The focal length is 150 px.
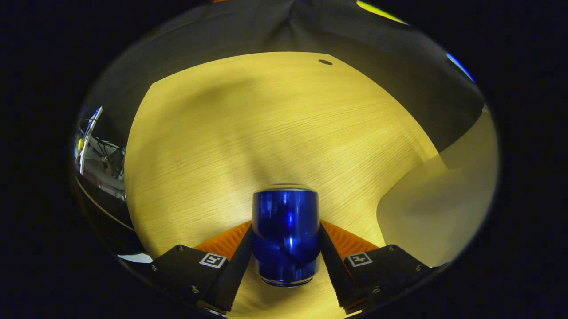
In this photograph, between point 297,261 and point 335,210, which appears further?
point 335,210

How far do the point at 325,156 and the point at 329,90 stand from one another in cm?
17.7

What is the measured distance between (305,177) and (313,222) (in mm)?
74

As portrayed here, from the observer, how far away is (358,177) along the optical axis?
0.175m

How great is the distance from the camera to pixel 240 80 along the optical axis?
238 millimetres

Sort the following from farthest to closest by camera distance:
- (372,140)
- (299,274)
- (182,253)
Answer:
(372,140) > (299,274) > (182,253)

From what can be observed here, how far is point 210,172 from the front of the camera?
0.529 ft

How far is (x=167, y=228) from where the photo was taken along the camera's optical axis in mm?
129

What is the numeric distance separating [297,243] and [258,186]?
8.7 cm

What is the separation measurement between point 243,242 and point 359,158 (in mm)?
184

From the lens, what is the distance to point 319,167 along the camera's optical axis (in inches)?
6.93

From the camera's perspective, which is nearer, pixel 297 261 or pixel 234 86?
pixel 297 261

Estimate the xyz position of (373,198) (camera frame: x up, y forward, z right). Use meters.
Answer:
(-0.038, 0.167, 0.125)

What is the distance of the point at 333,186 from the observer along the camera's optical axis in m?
0.169

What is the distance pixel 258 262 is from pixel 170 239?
0.126 m

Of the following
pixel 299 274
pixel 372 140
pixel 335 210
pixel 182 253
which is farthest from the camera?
pixel 372 140

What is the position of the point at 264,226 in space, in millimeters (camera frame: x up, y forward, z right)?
(-45, 103, -13)

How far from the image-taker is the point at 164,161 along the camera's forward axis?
0.159 m

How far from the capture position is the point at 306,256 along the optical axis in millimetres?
92

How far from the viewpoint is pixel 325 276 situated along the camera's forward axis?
0.419 feet

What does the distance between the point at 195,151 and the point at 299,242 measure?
17.3cm

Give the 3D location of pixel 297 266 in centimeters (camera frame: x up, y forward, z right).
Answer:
(-7.8, 8.7, 1.2)

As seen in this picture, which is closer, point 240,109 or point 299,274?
point 299,274
